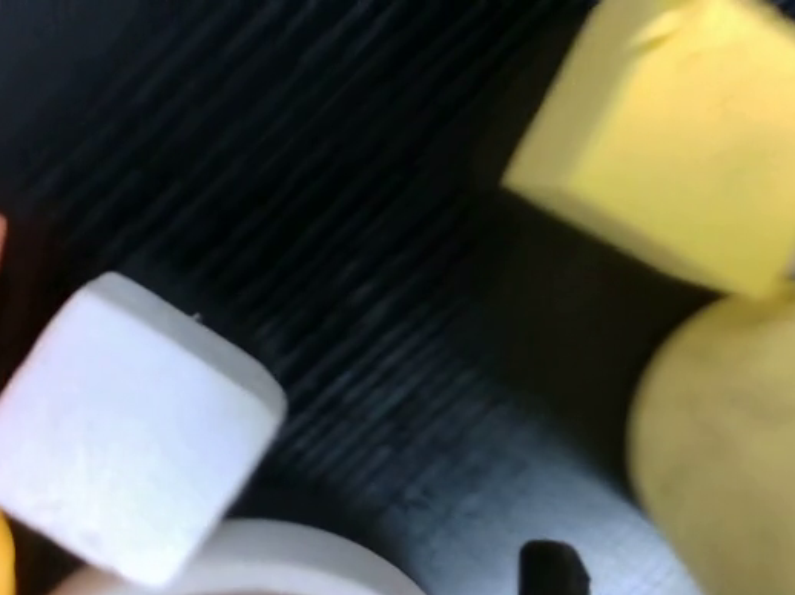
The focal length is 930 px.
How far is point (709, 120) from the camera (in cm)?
14.9
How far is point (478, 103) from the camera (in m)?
0.183
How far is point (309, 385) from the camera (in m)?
0.185
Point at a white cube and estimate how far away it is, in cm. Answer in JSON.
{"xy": [134, 422], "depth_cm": 15.3}
